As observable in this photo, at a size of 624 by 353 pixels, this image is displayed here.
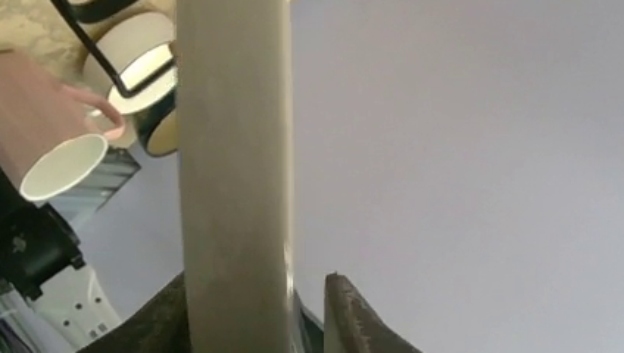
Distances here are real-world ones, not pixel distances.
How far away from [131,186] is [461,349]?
20.36 inches

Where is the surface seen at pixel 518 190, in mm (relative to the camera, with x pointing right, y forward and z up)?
(265, 822, -18)

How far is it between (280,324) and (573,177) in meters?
0.793

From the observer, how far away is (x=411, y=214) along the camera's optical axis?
84.5 cm

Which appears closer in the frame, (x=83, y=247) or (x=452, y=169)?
(x=452, y=169)

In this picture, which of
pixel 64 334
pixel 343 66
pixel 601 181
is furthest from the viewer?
pixel 343 66

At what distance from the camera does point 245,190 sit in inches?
3.47

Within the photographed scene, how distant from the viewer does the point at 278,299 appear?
9.2cm

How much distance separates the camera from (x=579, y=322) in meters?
0.797

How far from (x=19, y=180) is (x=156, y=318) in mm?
435

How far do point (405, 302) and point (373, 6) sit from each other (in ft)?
1.322

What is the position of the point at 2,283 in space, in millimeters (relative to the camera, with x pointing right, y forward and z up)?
(-293, 591, -101)

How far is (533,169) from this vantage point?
2.692ft

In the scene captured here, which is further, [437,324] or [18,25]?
[437,324]

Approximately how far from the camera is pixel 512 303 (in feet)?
2.669

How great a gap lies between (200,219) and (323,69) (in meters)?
0.808

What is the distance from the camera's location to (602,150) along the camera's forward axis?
80.7 cm

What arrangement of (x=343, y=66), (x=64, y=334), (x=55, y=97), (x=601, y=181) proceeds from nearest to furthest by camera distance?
(x=55, y=97) → (x=64, y=334) → (x=601, y=181) → (x=343, y=66)

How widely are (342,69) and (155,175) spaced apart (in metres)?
0.313

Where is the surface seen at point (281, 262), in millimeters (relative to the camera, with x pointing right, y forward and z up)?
(-4, 90, -12)

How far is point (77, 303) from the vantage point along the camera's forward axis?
0.585 meters

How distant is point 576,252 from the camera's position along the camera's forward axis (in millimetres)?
804
